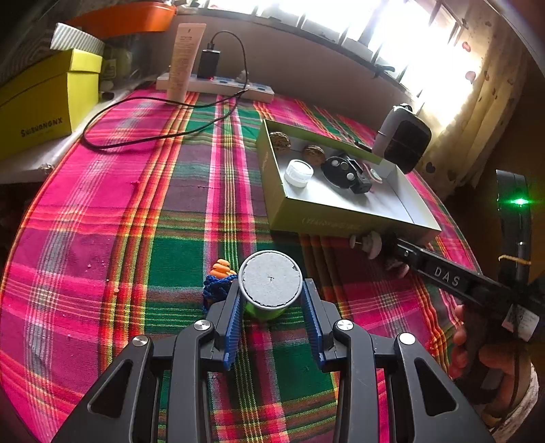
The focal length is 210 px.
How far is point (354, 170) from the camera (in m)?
0.241
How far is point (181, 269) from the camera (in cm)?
12.6
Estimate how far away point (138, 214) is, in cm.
13.8
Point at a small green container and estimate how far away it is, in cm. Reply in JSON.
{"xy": [268, 289], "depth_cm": 10.5}
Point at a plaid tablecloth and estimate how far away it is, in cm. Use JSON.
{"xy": [102, 205], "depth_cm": 12.9}
